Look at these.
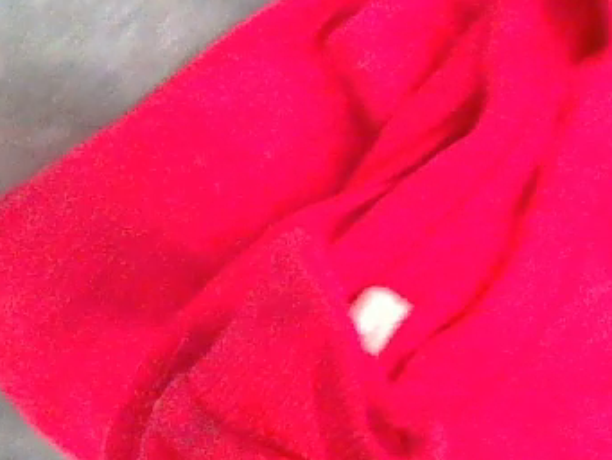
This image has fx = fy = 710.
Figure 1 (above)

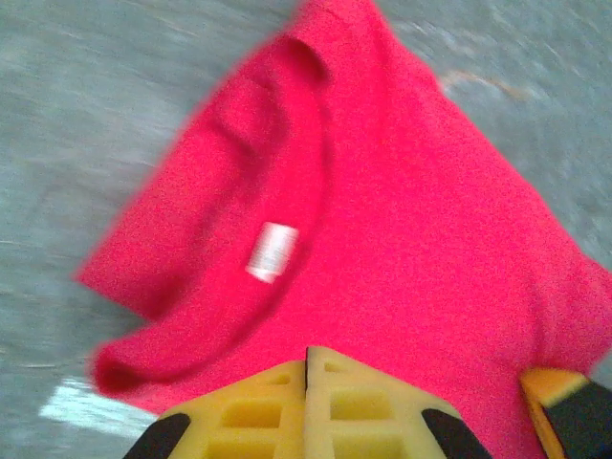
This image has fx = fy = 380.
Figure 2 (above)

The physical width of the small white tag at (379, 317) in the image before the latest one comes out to 13 mm.
